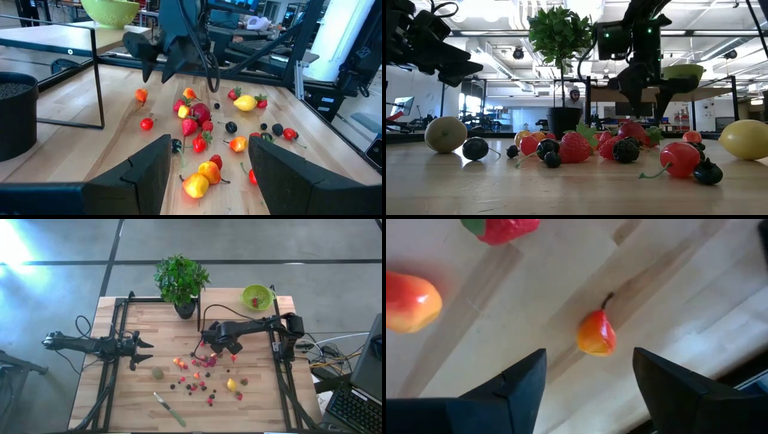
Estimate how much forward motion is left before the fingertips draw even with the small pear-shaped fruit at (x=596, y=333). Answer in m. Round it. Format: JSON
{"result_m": 0.04}
